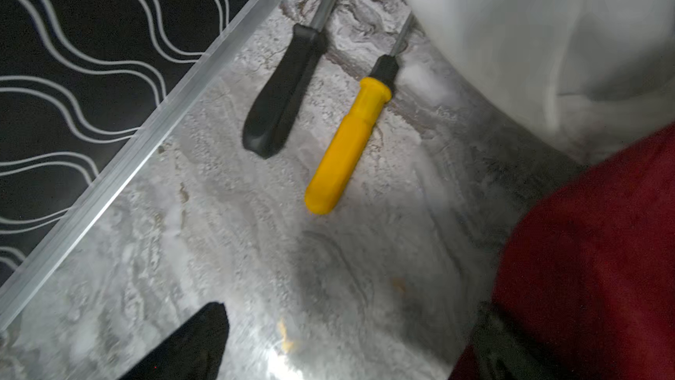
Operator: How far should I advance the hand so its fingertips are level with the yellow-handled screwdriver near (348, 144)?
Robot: approximately 68 mm
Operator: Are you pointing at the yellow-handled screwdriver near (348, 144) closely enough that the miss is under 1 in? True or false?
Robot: false
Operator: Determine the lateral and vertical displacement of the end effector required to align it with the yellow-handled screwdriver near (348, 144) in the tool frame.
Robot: left 1 mm; up 37 mm
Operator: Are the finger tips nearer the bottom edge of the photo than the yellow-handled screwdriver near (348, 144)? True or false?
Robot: true
